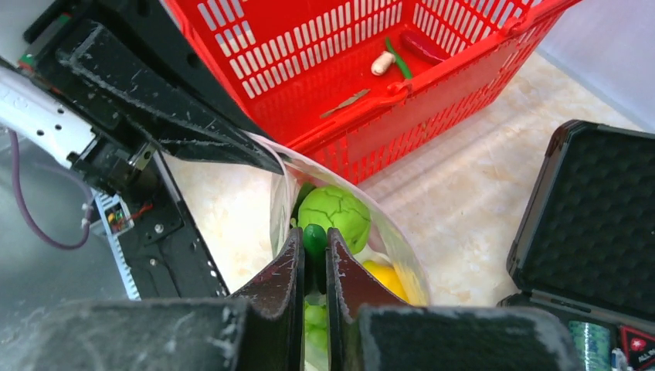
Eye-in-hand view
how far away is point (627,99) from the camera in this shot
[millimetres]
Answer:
575 millimetres, roughly.
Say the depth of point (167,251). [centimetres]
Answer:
Maybe 52.5 centimetres.
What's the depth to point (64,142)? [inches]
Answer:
Somewhere near 16.4 inches.
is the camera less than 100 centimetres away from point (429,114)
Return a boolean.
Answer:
True
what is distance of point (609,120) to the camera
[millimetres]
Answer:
That's 565 millimetres.
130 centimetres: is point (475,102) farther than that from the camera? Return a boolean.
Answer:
False
